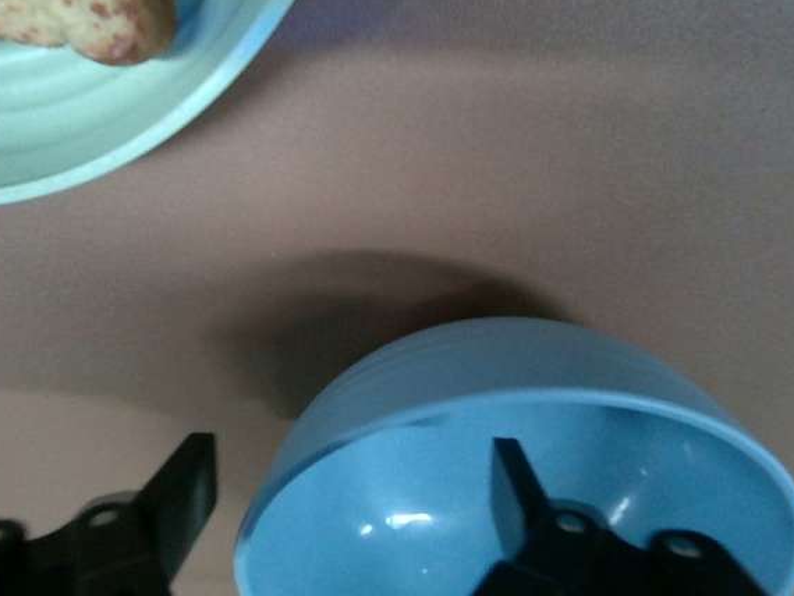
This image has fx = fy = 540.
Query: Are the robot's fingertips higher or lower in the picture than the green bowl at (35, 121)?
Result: lower
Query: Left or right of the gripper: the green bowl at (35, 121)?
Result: left
